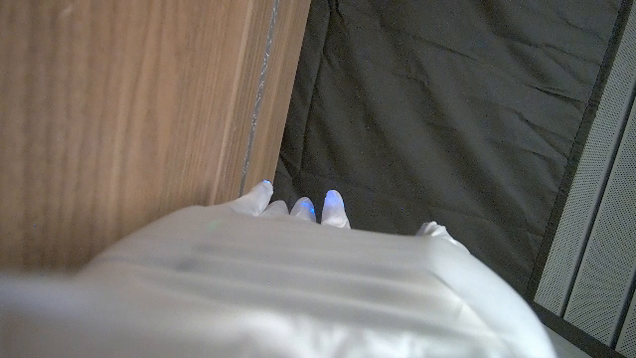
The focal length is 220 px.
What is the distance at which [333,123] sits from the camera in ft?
1.853

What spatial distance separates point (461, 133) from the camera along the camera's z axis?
1.941ft

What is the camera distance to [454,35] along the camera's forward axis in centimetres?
57.1

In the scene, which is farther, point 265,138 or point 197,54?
point 265,138

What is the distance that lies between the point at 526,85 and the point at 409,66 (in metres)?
0.329

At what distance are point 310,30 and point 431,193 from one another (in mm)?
496

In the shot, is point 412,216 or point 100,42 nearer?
point 100,42

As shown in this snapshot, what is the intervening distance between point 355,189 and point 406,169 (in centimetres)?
14.7

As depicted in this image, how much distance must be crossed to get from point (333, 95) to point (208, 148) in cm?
42.7

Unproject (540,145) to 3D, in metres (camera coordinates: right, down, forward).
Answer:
(0.605, -0.105, 0.613)

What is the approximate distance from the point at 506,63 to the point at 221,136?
0.744 meters

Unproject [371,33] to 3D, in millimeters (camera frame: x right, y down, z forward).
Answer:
(123, -355, 553)

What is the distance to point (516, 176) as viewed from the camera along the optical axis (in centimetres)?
61.5

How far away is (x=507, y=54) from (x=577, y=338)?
50.78 inches

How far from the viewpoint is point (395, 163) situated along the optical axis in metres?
0.585

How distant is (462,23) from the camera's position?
22.47 inches

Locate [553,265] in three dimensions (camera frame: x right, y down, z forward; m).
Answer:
(1.140, 0.356, 1.090)

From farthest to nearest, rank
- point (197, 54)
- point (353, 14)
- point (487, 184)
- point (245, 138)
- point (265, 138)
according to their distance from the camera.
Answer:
point (487, 184) > point (353, 14) > point (265, 138) > point (245, 138) > point (197, 54)

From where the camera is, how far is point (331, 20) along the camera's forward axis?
543mm

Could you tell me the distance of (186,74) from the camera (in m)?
0.144

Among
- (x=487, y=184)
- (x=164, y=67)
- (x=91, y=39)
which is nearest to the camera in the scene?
(x=91, y=39)

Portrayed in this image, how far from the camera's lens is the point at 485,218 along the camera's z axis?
61.8 cm
